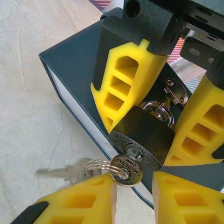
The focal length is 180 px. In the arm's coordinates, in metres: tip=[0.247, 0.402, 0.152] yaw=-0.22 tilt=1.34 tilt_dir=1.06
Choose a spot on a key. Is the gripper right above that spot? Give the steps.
Key: pixel (127, 170)
Where the gripper would land: (134, 181)
Gap right in the picture ≈ -0.004 m
Gap up in the picture ≈ 0.004 m
Picture right, in the arm's axes = (cos(yaw), sin(yaw)) = (cos(-0.22), sin(-0.22)) = (0.976, -0.218)
Picture up, in the arm's axes = (-sin(yaw), cos(yaw)) = (0.218, 0.976)
Move = gap right × picture right + gap up × picture up = -0.004 × (0.976, -0.218) + 0.004 × (0.218, 0.976) = (-0.003, 0.005) m
Goal = tip + move = (0.247, 0.402) + (-0.003, 0.005) = (0.244, 0.407) m
Distance to move = √((-0.003)² + 0.005²) = 0.006 m
Lined up (within 0.02 m)? 0.006 < 0.02, so yes
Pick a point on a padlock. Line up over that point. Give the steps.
Padlock: pixel (141, 133)
Where the gripper would land: (134, 181)
Gap right in the picture ≈ -0.010 m (measured parallel to the ground, though from here the point appears right of the landing spot)
Gap up in the picture ≈ 0.018 m
Picture right, in the arm's axes = (cos(yaw), sin(yaw)) = (cos(-0.22), sin(-0.22)) = (0.976, -0.218)
Picture up, in the arm's axes = (-sin(yaw), cos(yaw)) = (0.218, 0.976)
Move = gap right × picture right + gap up × picture up = -0.010 × (0.976, -0.218) + 0.018 × (0.218, 0.976) = (-0.006, 0.020) m
Goal = tip + move = (0.247, 0.402) + (-0.006, 0.020) = (0.241, 0.422) m
Distance to move = √((-0.006)² + 0.020²) = 0.021 m
Already lined up (within 0.02 m)? 0.021 ≥ 0.02, so no
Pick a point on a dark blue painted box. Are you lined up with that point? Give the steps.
Dark blue painted box: pixel (73, 65)
Where the gripper would land: (134, 181)
Gap right in the picture ≈ -0.042 m
Gap up in the picture ≈ 0.074 m
Picture right, in the arm's axes = (cos(yaw), sin(yaw)) = (cos(-0.22), sin(-0.22)) = (0.976, -0.218)
Picture up, in the arm's axes = (-sin(yaw), cos(yaw)) = (0.218, 0.976)
Move = gap right × picture right + gap up × picture up = -0.042 × (0.976, -0.218) + 0.074 × (0.218, 0.976) = (-0.025, 0.081) m
Goal = tip + move = (0.247, 0.402) + (-0.025, 0.081) = (0.222, 0.483) m
Distance to move = √((-0.025)² + 0.081²) = 0.085 m
Lined up (within 0.02 m)? 0.085 ≥ 0.02, so no
